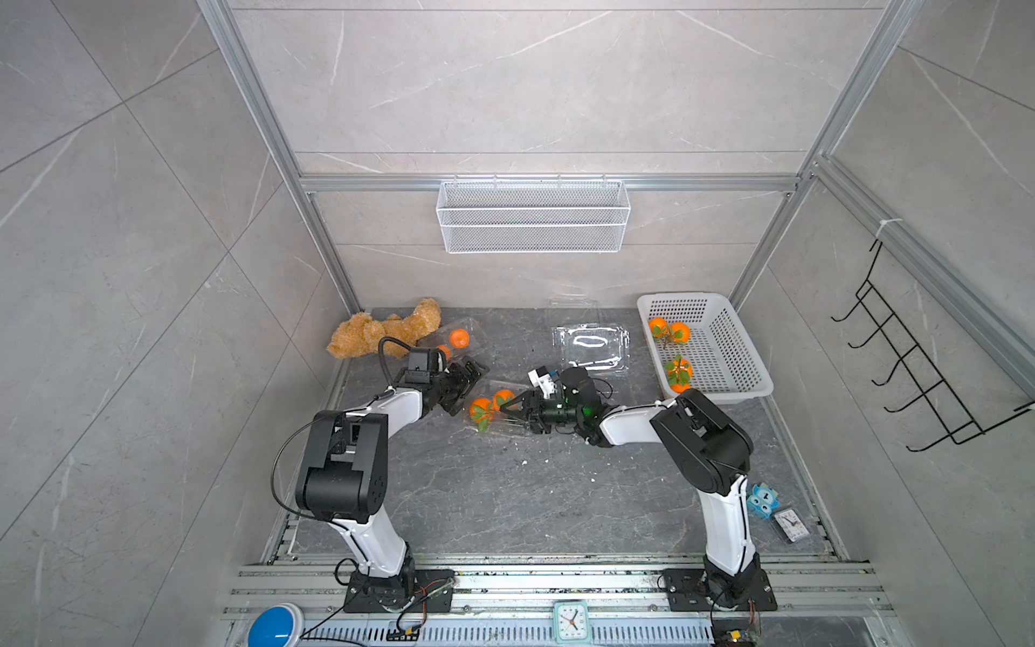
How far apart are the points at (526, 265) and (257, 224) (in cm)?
64.8
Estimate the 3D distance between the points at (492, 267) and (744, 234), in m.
0.70
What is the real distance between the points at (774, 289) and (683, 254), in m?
0.26
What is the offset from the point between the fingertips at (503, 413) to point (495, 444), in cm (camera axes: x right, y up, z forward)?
-2.3, -8.2, 4.2
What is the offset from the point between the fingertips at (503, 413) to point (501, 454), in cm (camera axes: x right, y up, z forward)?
-0.7, -10.2, 2.5
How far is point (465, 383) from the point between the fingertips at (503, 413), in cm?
11.7
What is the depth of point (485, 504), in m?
0.86
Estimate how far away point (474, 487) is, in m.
0.89
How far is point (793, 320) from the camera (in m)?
1.00
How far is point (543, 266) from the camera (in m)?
1.15
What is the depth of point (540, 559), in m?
0.80
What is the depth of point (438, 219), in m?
0.88
